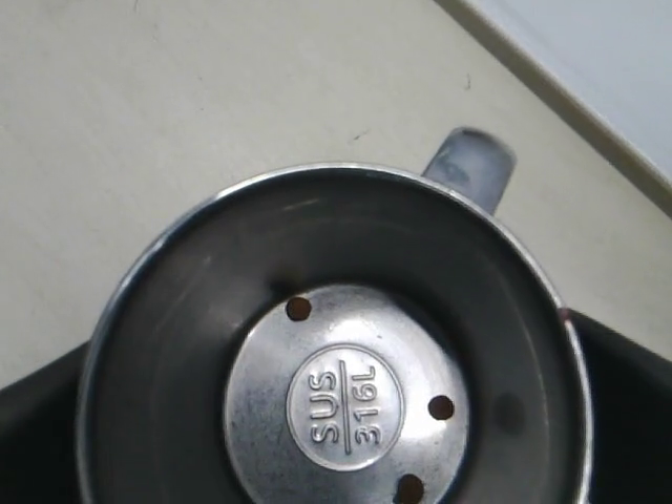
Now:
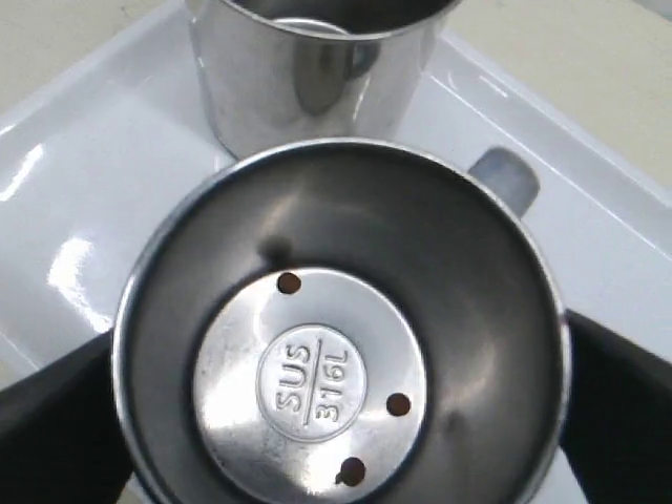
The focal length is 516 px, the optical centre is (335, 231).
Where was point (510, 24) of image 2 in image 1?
out of view
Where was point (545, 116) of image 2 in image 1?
out of view
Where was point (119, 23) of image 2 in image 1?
out of view
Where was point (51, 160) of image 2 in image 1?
out of view
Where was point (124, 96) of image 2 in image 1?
out of view
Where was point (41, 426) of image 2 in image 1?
on the gripper
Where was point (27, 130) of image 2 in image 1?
out of view
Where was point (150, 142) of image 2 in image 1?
out of view
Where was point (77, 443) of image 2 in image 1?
on the gripper
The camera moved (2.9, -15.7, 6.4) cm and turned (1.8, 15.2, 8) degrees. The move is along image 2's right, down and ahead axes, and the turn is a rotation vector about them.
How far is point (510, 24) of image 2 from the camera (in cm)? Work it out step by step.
Match in image 1: out of view, so can't triangulate
Depth ≈ 26.1 cm
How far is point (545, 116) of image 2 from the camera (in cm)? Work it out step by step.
Match in image 1: out of view, so can't triangulate
Depth ≈ 22.9 cm
